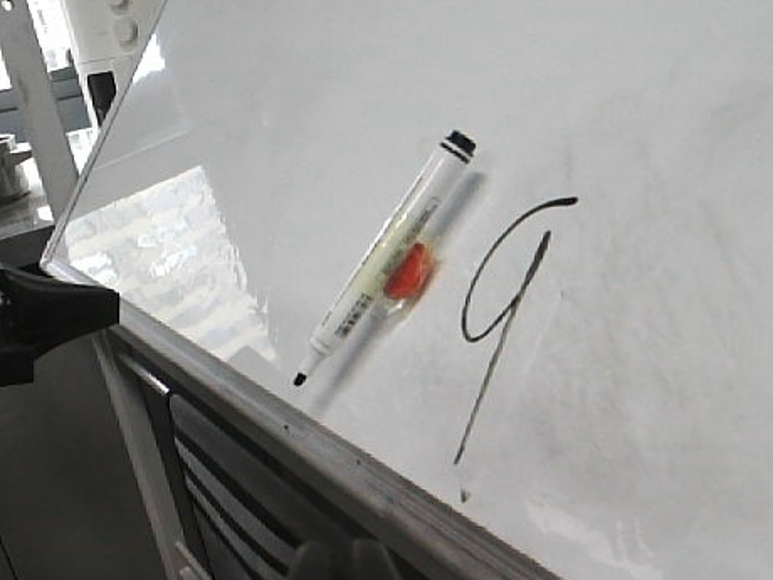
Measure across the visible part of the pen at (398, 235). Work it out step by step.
Real size ≈ 14.0 cm
Opposite edges: (300, 384), (465, 137)
Apparent size = √((465 − 300)² + (384 − 137)²) = 297 px
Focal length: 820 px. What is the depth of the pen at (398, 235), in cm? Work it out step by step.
Depth = focal length × real size ÷ apparent size = 820 × 14.0 ÷ 297 = 38.7 cm
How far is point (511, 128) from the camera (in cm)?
37.0
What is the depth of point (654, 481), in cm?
26.3
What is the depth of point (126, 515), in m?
1.240
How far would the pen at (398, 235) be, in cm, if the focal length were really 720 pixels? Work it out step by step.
Depth = focal length × real size ÷ apparent size = 720 × 14.0 ÷ 297 = 33.9 cm
